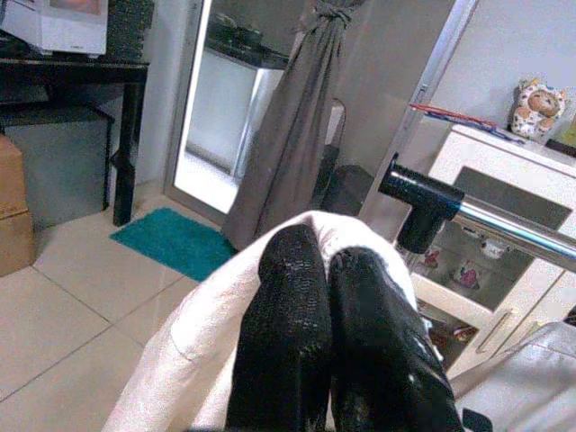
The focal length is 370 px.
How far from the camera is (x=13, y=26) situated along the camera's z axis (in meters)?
1.018

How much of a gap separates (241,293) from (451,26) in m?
1.332

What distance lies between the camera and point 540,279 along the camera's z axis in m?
0.860

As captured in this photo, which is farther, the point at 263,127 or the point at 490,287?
the point at 263,127

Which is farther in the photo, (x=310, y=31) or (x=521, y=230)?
(x=310, y=31)

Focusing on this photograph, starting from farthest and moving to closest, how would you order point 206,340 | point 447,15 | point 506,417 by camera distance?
point 447,15
point 506,417
point 206,340

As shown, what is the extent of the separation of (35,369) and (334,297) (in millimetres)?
1230

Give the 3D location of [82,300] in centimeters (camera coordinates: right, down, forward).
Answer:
(-70.3, 28.7, 122.0)

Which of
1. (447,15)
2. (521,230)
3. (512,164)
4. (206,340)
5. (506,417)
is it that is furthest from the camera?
(447,15)

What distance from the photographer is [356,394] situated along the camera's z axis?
0.200 ft

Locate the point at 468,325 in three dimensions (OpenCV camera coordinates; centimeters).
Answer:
(49.3, 30.6, 100.1)

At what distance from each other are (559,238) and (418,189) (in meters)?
0.099

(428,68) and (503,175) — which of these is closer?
(503,175)

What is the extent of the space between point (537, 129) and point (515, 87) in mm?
174

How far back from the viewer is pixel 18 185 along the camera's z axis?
1127 mm

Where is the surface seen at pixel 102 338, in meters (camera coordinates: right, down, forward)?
(-0.583, 0.384, 1.119)

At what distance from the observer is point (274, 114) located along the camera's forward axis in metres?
1.274

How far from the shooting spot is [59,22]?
3.288 ft

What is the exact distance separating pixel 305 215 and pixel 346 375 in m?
0.050

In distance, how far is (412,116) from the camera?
1284 millimetres

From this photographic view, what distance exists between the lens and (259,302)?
66mm

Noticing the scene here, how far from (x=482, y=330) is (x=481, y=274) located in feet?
0.514

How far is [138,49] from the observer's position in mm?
1277
